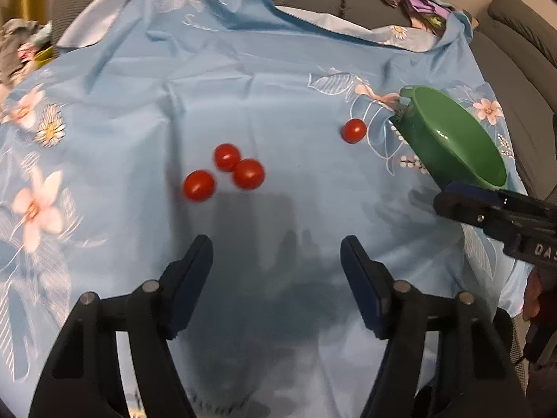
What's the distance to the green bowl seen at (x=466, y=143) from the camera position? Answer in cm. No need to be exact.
33 centimeters
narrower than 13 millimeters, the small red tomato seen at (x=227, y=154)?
nope
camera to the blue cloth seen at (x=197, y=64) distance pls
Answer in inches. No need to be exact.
11 inches
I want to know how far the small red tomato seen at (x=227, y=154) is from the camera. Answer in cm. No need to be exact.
21 centimeters
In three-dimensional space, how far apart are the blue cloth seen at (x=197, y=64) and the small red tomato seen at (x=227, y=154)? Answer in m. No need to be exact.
0.16 meters
